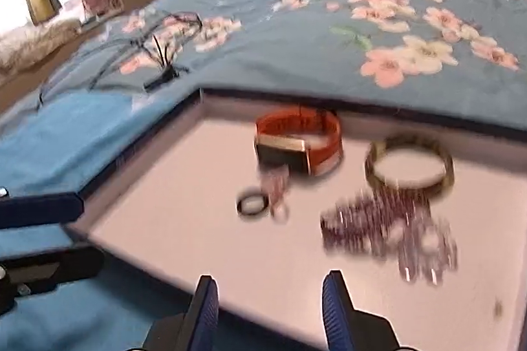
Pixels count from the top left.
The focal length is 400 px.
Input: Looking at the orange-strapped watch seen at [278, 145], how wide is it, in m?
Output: 0.062 meters.
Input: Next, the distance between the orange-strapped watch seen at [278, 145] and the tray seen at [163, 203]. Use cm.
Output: 9.7 centimeters.
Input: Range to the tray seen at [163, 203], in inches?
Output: 11.5 inches.
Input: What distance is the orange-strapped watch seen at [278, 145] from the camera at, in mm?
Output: 277 millimeters.
